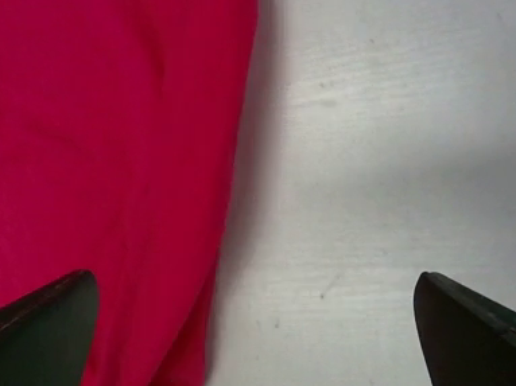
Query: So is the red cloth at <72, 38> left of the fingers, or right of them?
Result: Pretty sure it's left.
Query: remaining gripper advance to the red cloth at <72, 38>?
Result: 8.2 inches ahead.
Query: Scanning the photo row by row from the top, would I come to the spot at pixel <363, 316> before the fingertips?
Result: No.
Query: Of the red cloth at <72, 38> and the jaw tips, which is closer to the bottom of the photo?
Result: The jaw tips are closer to the bottom edge than the red cloth at <72, 38>.
